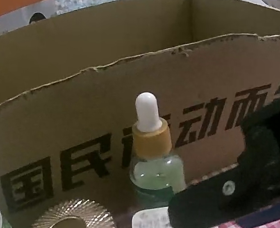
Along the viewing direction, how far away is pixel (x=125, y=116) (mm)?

Looks like 185 millimetres.

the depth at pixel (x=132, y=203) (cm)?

I'd say 22.0 centimetres.

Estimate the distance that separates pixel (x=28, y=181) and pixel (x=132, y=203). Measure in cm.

Straight line: 8.0 centimetres.

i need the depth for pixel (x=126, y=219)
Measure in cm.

Estimated at 21.4 centimetres.

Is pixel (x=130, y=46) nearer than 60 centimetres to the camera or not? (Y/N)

Y.

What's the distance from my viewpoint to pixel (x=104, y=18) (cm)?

It's about 36.8 centimetres away.

